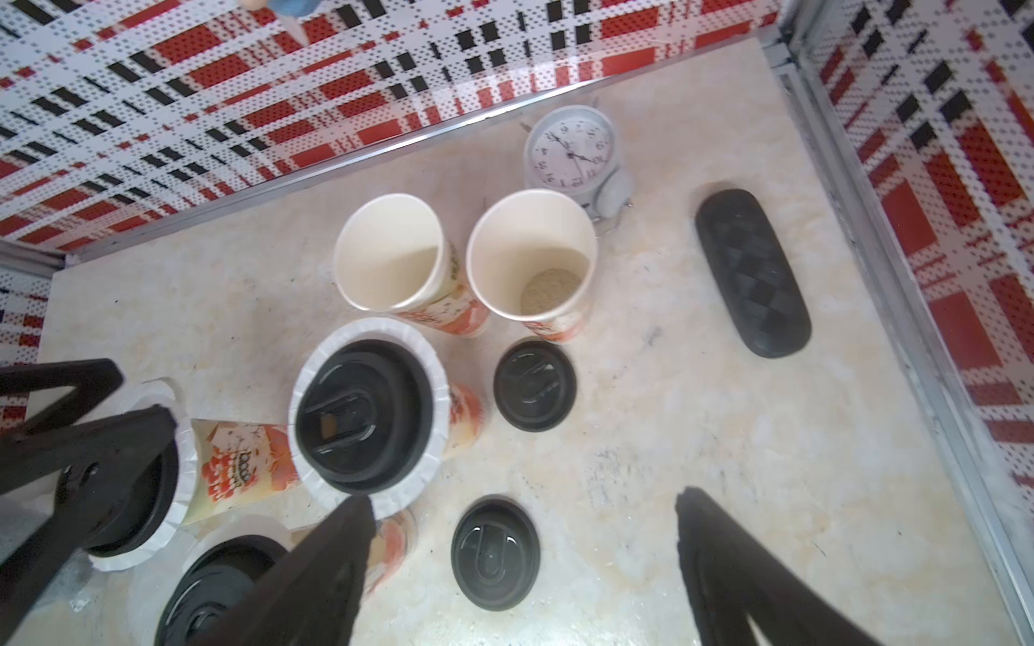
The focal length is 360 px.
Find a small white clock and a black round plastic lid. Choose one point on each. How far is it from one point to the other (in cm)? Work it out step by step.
Small white clock: pixel (572, 155), depth ≈ 39.6 cm
Black round plastic lid: pixel (124, 532), depth ≈ 24.9 cm
Offset in the image plane ≈ 44.9 cm
Depth offset = 39.6 - 24.9 = 14.7 cm
Distance = sqrt(offset in the image plane^2 + depth offset^2) = sqrt(44.9^2 + 14.7^2) = 47.2 cm
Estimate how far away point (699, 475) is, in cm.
34.0
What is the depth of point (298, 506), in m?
0.419
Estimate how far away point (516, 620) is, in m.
0.344
